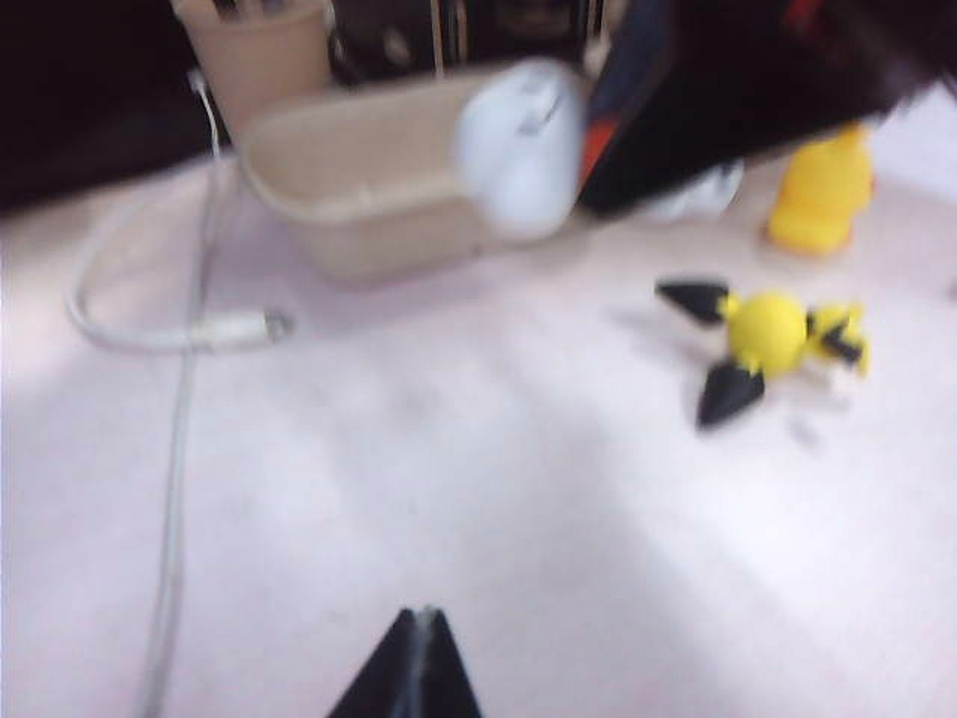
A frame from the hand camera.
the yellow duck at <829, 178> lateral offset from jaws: right by 0.157 meters
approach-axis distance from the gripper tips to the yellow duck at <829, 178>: 0.242 meters
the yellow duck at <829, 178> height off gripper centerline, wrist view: up by 0.003 meters
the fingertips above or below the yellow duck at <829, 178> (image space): below
